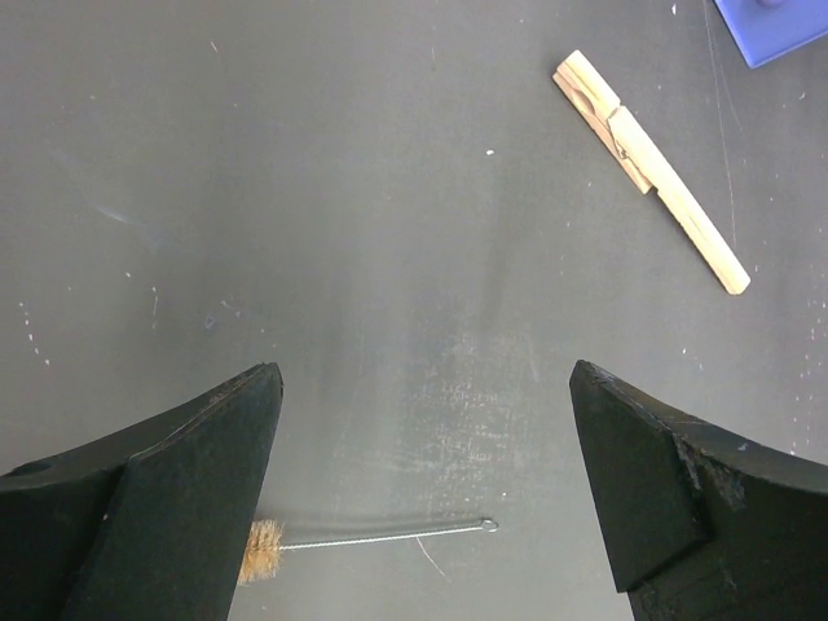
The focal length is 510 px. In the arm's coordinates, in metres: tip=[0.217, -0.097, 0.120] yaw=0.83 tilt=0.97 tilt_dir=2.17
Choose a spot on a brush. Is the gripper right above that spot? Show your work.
Brush: at (263, 553)
Spot straight below the gripper: (359, 362)
Error right in the image ≈ -0.045 m
Error up in the image ≈ -0.086 m
Image right, in the arm's axes = (cos(yaw), sin(yaw)) = (cos(0.83), sin(0.83)) = (0.675, 0.738)
Image up, in the arm's axes = (-sin(yaw), cos(yaw)) = (-0.738, 0.675)
Move = error right × image right + error up × image up = -0.045 × (0.675, 0.738) + (-0.086) × (-0.738, 0.675) = (0.033, -0.091) m
Target = tip + move = (0.217, -0.097) + (0.033, -0.091) = (0.250, -0.188) m
Length of the move = √(0.033² + (-0.091)²) = 0.097 m
Lined up (within 0.02 m)? 0.097 ≥ 0.02, so no
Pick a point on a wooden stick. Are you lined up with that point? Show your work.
Wooden stick: at (576, 76)
Spot straight below the gripper: (359, 362)
Error right in the image ≈ 0.114 m
Error up in the image ≈ 0.153 m
Image right, in the arm's axes = (cos(yaw), sin(yaw)) = (cos(0.83), sin(0.83)) = (0.675, 0.738)
Image up, in the arm's axes = (-sin(yaw), cos(yaw)) = (-0.738, 0.675)
Move = error right × image right + error up × image up = 0.114 × (0.675, 0.738) + 0.153 × (-0.738, 0.675) = (-0.036, 0.187) m
Target = tip + move = (0.217, -0.097) + (-0.036, 0.187) = (0.181, 0.090) m
Length of the move = √((-0.036)² + 0.187²) = 0.190 m
Lined up (within 0.02 m)? 0.190 ≥ 0.02, so no
